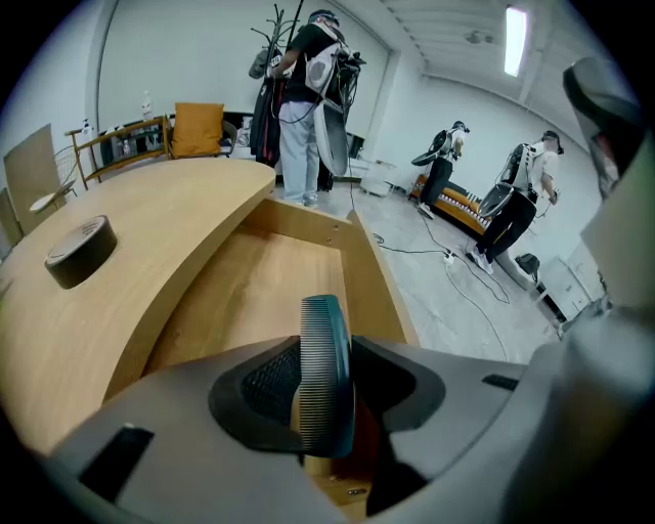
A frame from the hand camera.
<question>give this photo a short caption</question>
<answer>gripper with a comb beside a wooden table</answer>
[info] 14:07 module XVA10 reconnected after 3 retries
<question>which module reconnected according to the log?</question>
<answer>the module that reconnected is XVA10.</answer>
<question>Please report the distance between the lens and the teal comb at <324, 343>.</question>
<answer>Approx. 9.5 centimetres.</answer>
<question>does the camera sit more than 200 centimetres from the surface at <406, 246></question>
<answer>No.</answer>
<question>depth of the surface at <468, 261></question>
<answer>Approx. 129.8 centimetres.</answer>
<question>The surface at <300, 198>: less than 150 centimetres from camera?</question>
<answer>Yes.</answer>
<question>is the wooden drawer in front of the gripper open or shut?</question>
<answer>the drawer is open.</answer>
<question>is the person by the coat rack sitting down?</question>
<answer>no, they're standing</answer>
